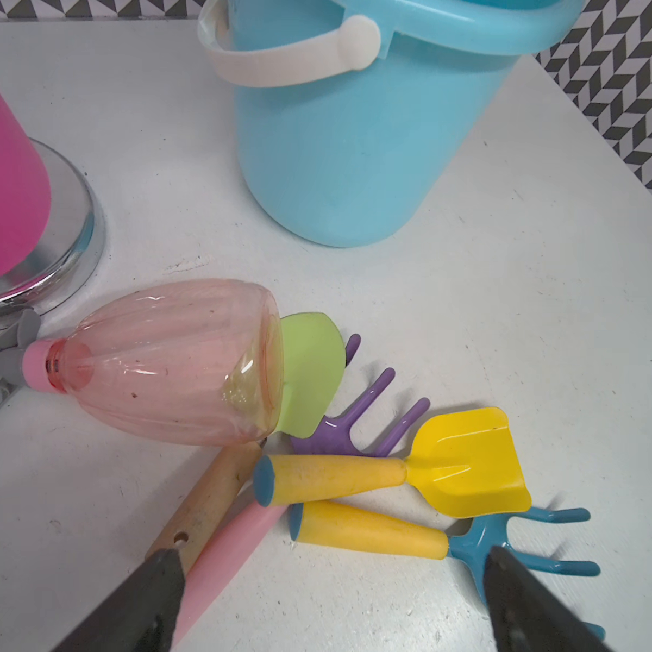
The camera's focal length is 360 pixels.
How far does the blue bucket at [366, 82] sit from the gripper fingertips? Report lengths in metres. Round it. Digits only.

0.20

